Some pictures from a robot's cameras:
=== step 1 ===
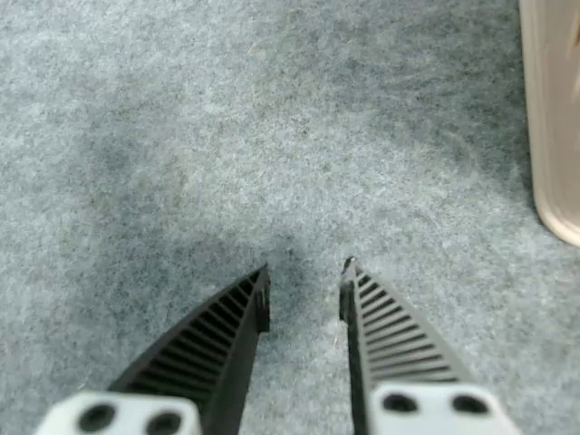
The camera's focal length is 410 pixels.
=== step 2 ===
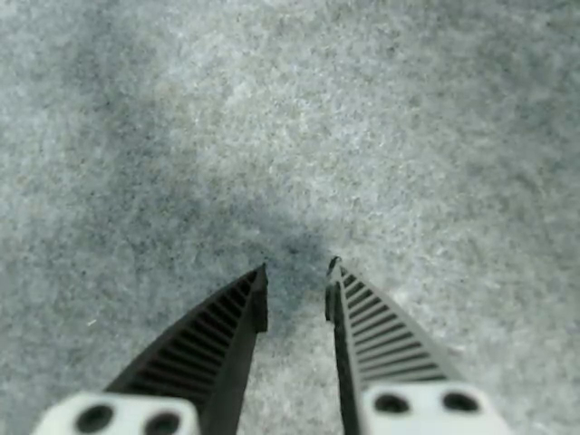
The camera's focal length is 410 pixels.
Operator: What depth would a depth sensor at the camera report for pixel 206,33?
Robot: Somewhere near 0.140m.
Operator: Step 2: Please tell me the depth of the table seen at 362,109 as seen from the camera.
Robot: Somewhere near 0.130m.
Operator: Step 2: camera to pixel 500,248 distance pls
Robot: 0.123m, roughly.
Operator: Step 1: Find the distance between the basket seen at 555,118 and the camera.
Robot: That's 0.137m.
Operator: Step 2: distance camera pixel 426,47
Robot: About 0.129m from the camera.
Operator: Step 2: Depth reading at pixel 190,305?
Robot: Estimated at 0.136m.
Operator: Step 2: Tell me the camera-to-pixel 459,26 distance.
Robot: I'd estimate 0.127m.
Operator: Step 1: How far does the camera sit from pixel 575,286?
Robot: The camera is 0.135m from pixel 575,286.
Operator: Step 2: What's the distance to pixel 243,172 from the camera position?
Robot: Close to 0.135m.
